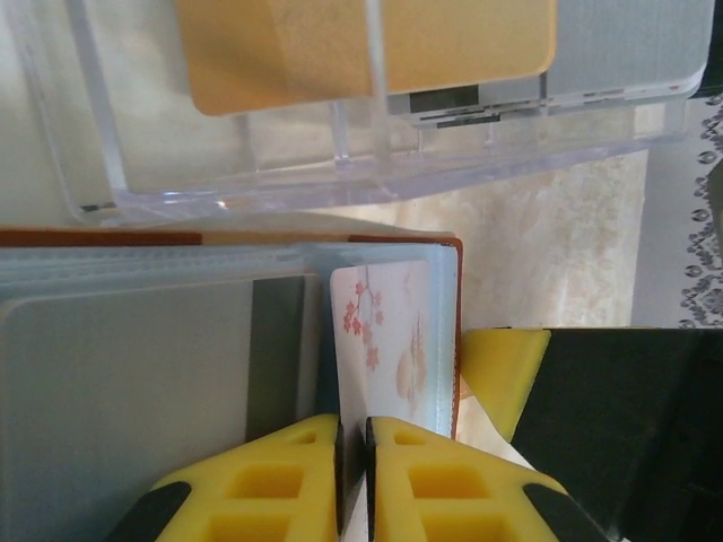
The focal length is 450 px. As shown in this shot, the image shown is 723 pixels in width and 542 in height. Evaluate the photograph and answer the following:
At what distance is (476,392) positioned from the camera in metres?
0.148

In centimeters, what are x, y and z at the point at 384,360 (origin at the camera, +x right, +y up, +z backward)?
(0.7, -2.1, -10.9)

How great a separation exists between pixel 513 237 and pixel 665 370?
0.092 meters

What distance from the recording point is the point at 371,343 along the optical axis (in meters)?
0.102

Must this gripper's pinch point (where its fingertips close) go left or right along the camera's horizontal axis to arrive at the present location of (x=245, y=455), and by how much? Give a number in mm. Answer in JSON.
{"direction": "left", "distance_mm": 18}

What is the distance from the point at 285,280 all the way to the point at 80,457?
4.4cm

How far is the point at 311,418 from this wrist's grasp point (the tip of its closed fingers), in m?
0.012

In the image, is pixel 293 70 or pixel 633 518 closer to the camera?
pixel 293 70

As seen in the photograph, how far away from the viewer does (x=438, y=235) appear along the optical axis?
5.80 inches

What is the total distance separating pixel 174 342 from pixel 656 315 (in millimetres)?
543

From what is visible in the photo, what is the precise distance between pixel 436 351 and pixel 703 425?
71 millimetres

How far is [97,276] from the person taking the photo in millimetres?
65

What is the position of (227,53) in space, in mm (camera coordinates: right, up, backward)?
(-20, 35, -69)

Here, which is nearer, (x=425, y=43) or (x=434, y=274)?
(x=425, y=43)

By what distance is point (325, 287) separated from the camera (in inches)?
3.91

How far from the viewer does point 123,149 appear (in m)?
0.071

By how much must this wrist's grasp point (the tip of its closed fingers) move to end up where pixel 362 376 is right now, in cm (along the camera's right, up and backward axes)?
(0.1, 1.2, -0.4)

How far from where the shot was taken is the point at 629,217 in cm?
39.6

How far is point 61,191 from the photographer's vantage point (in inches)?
2.55

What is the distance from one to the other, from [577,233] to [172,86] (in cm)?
26.1

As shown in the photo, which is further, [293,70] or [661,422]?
[661,422]

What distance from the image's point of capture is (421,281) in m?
0.130

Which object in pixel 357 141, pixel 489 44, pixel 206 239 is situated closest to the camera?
pixel 489 44

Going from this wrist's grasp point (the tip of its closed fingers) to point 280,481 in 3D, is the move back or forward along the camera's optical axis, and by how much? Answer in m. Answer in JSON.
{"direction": "back", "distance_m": 0.024}

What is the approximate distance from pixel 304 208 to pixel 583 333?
86 mm

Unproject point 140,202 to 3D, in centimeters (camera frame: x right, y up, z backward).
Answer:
(-3.6, 1.2, -7.4)

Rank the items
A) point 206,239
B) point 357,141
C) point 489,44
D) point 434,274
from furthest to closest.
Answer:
1. point 434,274
2. point 357,141
3. point 206,239
4. point 489,44
